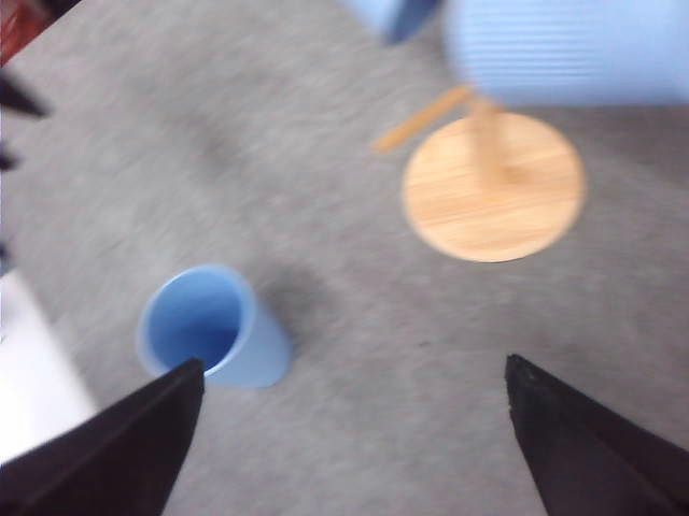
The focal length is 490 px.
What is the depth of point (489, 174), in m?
0.428
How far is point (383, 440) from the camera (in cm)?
37.3
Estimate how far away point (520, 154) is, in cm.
43.2
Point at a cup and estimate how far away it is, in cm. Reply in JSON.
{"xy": [207, 316], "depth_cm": 38.2}
